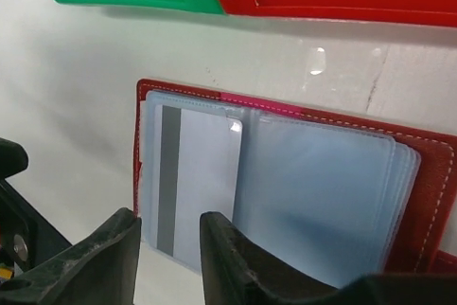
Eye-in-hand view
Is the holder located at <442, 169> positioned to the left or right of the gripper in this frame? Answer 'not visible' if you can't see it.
The answer is right.

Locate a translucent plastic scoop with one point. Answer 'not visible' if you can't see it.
not visible

